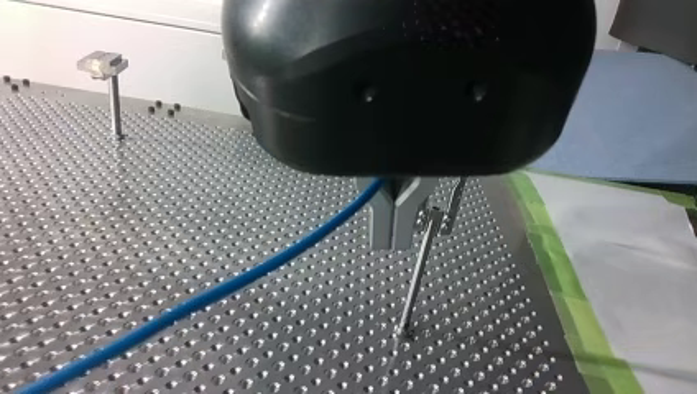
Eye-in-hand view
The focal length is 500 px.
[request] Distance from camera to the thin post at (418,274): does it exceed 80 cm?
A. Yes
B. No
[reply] B
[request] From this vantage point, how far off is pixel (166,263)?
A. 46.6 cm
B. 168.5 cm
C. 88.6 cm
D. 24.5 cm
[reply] A
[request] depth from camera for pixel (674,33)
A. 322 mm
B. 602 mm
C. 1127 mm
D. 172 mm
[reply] C
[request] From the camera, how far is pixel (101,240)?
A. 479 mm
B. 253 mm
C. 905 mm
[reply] A
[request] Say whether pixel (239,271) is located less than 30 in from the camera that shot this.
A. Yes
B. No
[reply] A
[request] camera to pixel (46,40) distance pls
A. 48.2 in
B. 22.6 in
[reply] A
